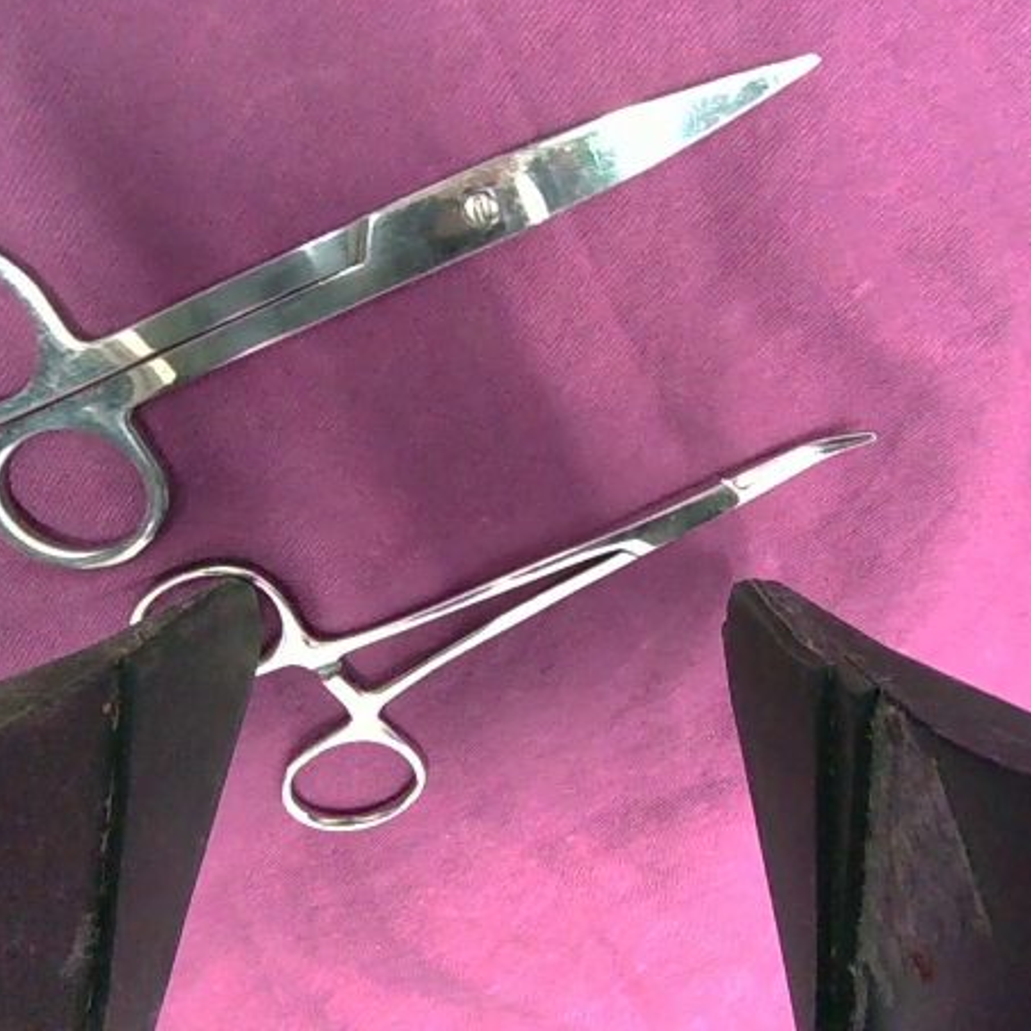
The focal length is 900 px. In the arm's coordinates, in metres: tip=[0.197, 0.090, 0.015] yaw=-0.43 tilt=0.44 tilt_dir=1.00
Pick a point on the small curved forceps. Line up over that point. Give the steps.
Small curved forceps: pixel (538, 576)
Going straight down, the gripper lands at: (489, 585)
Gap right in the image ≈ 0.008 m
Gap up in the image ≈ 0.002 m
Image right, in the arm's axes = (cos(yaw), sin(yaw)) = (cos(-0.43), sin(-0.43)) = (0.909, -0.417)
Image up, in the arm's axes = (-sin(yaw), cos(yaw)) = (0.417, 0.909)
Move = gap right · image right + gap up · image up = 0.008 · (0.909, -0.417) + 0.002 · (0.417, 0.909) = (0.008, -0.002) m
Target = tip + move = (0.197, 0.090) + (0.008, -0.002) = (0.205, 0.088) m
Distance to move = √(0.008² + (-0.002)²) = 0.008 m
Already lined up (within 0.02 m)? 0.008 < 0.02, so yes
